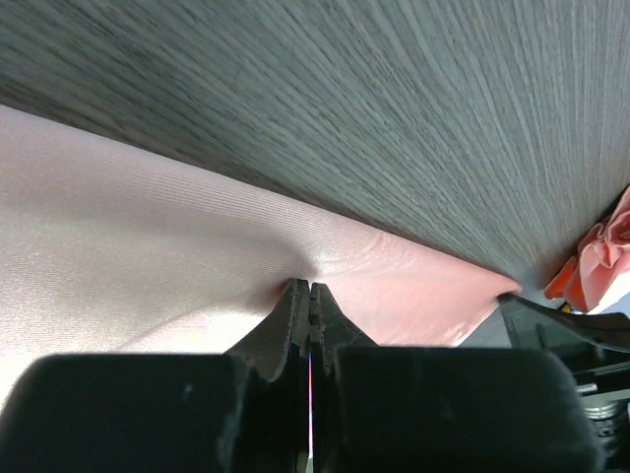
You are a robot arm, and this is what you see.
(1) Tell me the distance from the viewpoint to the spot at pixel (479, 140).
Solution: 0.155 m
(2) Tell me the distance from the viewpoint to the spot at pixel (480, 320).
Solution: 0.361 m
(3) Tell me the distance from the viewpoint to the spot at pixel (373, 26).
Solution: 0.094 m
